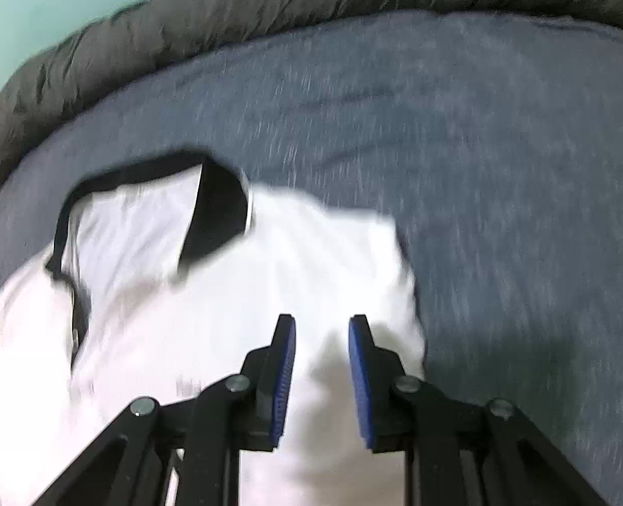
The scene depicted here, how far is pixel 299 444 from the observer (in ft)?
0.432

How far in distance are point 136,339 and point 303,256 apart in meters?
0.134

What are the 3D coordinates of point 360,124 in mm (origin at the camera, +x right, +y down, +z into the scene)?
(43, -115, 260)

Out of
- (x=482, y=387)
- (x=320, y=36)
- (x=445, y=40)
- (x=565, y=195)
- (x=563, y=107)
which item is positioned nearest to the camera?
(x=482, y=387)

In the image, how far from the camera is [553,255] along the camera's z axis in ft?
0.500

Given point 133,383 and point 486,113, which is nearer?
point 133,383

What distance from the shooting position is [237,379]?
0.082 metres

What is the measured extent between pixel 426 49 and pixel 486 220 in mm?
285

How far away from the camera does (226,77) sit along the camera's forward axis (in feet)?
1.299

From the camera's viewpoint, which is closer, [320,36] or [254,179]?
[254,179]

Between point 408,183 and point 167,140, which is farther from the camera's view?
point 167,140

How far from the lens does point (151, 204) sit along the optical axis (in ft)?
0.866

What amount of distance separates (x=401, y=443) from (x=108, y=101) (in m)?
0.735

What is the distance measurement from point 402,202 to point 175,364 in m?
0.183

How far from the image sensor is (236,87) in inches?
14.39

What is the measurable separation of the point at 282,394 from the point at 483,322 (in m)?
0.119

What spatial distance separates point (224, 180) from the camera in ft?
0.774

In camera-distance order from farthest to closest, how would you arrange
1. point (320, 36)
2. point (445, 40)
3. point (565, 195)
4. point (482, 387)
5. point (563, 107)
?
point (320, 36) → point (445, 40) → point (563, 107) → point (565, 195) → point (482, 387)

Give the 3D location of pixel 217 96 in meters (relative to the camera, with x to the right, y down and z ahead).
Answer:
(-0.127, -0.208, 0.367)

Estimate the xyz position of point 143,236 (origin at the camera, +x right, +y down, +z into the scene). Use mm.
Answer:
(-147, -13, 245)

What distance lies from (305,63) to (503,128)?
26.9cm

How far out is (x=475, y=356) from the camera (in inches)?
5.50

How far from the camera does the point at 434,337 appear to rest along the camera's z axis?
152 mm
